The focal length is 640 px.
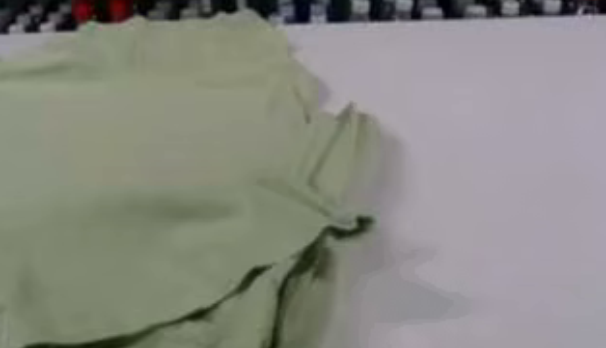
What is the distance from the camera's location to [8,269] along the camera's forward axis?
281 millimetres

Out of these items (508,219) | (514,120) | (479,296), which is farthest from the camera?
(514,120)

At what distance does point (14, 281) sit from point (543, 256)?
0.789 ft

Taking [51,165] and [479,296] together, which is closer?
[479,296]

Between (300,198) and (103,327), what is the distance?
0.388ft

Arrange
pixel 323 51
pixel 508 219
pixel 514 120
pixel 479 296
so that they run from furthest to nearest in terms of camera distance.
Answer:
1. pixel 323 51
2. pixel 514 120
3. pixel 508 219
4. pixel 479 296

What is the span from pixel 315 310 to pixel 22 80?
13.17 inches

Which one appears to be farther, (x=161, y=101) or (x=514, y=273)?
(x=161, y=101)

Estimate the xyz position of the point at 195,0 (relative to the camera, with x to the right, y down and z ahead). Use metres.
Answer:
(-0.237, -0.372, 1.416)

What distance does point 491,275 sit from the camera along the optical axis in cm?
29.0

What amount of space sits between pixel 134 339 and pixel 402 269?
0.123m

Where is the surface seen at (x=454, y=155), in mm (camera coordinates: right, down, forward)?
(85, -9, 380)

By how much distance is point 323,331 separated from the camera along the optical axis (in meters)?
0.260

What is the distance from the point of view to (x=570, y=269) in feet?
0.962

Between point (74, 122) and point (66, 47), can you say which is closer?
point (74, 122)

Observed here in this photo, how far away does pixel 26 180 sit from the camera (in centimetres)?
36.0

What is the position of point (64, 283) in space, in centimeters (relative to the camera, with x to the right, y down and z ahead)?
(-10.7, 4.9, 27.5)

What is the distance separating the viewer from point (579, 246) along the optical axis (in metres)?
0.307

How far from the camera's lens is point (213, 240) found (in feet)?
0.975

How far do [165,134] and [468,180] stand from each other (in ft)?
0.602

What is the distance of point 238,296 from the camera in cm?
27.2

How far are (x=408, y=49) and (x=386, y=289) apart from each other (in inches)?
11.03

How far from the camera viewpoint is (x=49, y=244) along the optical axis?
29.9 centimetres
